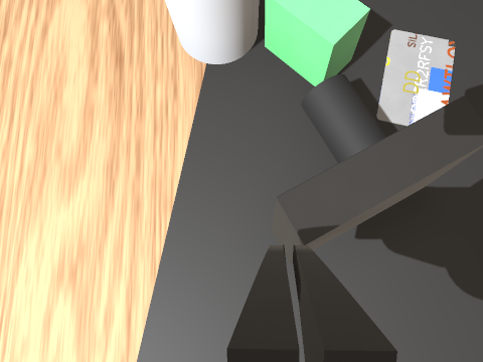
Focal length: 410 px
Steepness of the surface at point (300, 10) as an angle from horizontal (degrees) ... 0 deg
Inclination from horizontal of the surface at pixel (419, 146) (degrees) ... 0 deg
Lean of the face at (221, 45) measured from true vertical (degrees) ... 2 deg
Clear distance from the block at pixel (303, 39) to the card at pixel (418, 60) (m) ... 0.028 m
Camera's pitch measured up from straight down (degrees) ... 16 deg
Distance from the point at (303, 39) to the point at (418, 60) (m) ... 0.110 m
